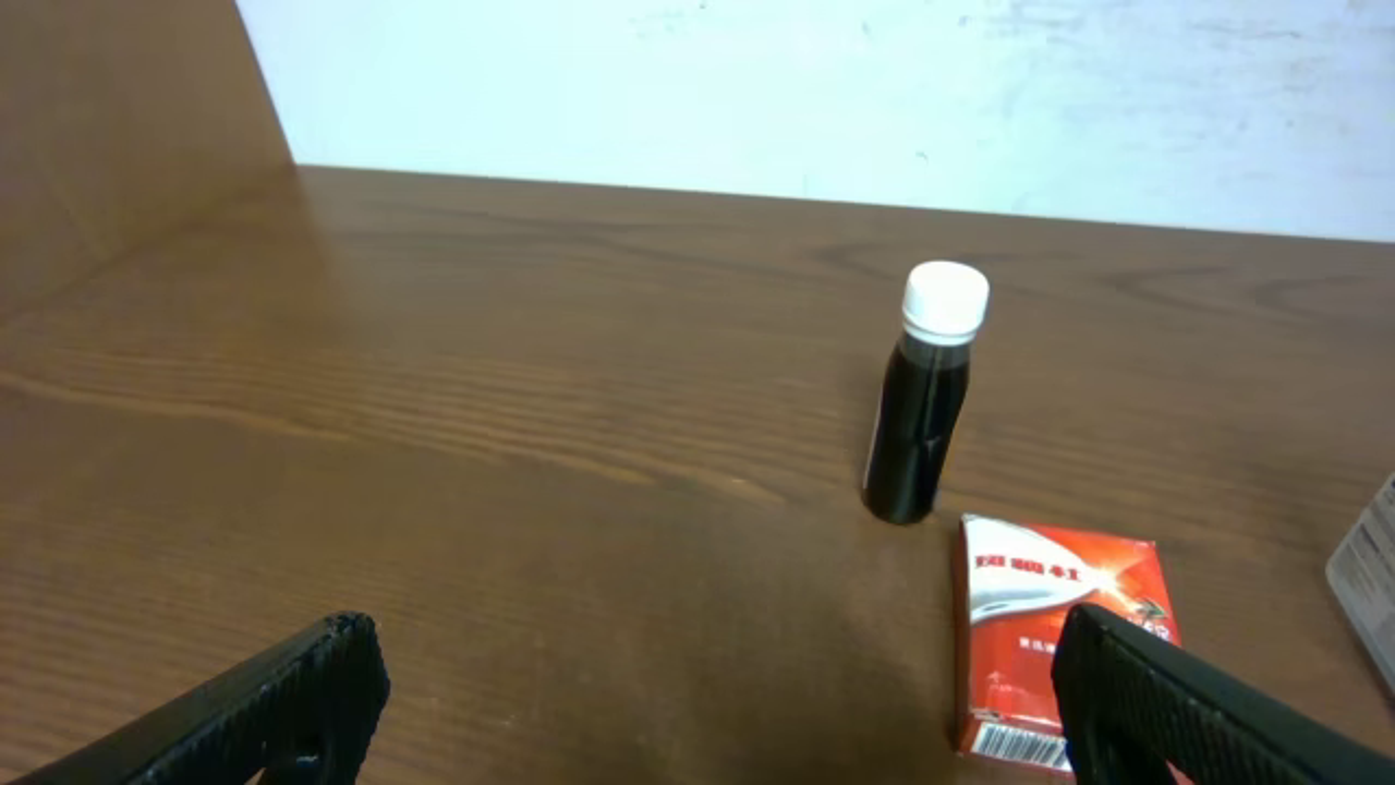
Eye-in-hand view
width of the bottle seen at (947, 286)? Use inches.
1.2 inches
